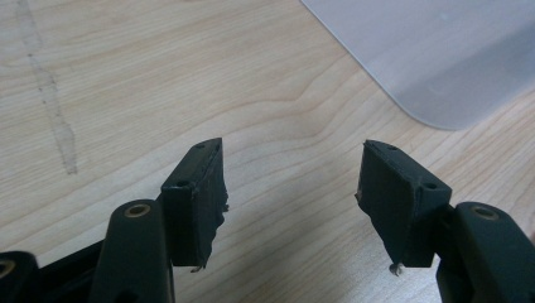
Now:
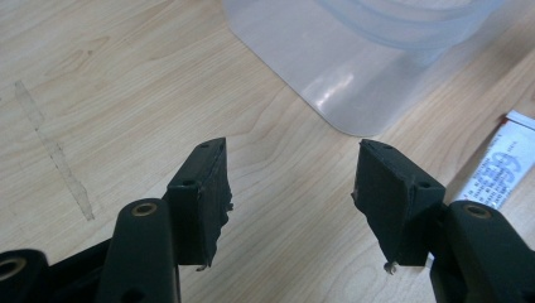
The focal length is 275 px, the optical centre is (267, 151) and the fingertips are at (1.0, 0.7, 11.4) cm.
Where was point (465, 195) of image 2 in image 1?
out of view
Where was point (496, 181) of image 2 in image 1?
out of view
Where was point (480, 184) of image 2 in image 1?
out of view
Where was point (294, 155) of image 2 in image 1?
[351, 137]
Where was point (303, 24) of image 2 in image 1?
out of view
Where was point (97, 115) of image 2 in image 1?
[108, 51]
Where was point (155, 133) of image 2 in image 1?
[176, 82]
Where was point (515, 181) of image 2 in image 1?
out of view
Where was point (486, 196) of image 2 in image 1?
out of view
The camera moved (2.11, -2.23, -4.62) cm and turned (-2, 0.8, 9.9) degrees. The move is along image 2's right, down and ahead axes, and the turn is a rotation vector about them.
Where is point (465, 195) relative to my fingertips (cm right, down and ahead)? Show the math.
In image 1: out of view, so can't triangulate
Estimated depth ≈ 15.9 cm
Right of the camera ≈ 11.6 cm
Down from the camera ≈ 2.6 cm
From the fingertips = (right, down, depth) - fingertips = (11.6, 2.6, 15.9) - (1.0, 0.7, 11.4) = (10.6, 1.9, 4.5) cm
Between the fingers? no
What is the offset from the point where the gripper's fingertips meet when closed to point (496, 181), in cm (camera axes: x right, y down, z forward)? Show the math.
In image 1: out of view, so can't triangulate
Estimated depth ≈ 16.1 cm
Right of the camera ≈ 13.6 cm
Down from the camera ≈ 1.7 cm
From the fingertips = (right, down, depth) - fingertips = (13.6, 1.7, 16.1) - (1.0, 0.7, 11.4) = (12.6, 1.0, 4.7) cm
Between the fingers? no
